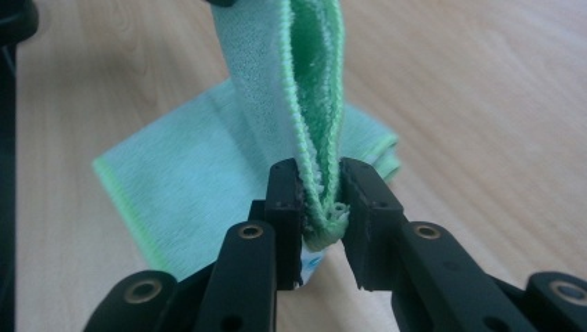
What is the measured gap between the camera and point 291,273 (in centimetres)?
7.6

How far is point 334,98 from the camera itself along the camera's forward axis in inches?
3.68

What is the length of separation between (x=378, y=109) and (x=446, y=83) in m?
0.05

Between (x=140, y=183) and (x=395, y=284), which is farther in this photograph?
(x=140, y=183)

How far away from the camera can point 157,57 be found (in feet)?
0.82

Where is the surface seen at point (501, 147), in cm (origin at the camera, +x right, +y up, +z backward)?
(11.4, 1.0, -16.3)

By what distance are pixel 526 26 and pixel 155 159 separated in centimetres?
26.6

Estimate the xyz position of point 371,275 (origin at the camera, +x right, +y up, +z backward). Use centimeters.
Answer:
(2.0, -2.8, -7.5)

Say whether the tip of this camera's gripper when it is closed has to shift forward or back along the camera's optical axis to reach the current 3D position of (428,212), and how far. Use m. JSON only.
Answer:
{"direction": "forward", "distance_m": 0.037}

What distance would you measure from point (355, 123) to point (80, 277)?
16.6 centimetres

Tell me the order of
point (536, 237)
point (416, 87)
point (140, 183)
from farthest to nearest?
point (416, 87) → point (140, 183) → point (536, 237)

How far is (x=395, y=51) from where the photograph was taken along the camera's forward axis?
0.705ft

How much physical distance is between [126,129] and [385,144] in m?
0.17

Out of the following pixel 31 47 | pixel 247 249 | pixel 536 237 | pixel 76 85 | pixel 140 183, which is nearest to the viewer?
pixel 247 249

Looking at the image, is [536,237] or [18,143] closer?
[536,237]

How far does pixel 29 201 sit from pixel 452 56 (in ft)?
0.95

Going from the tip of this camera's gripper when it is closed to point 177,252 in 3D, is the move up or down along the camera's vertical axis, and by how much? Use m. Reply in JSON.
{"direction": "down", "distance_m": 0.036}

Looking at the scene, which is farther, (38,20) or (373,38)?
(38,20)

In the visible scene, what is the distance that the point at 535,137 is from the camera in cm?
16.3

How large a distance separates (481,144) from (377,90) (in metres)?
0.07

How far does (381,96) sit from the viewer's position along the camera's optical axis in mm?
194

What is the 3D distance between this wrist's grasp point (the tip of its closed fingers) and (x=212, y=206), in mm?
70

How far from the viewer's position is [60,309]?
14.7 centimetres

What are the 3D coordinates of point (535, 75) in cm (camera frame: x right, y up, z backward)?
(15.1, 5.6, -18.7)

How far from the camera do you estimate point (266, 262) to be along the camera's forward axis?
0.06 meters

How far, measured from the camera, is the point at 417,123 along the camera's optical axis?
17.8cm

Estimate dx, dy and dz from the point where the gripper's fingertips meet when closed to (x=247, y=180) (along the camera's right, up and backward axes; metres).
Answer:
(-0.034, -0.001, -0.051)
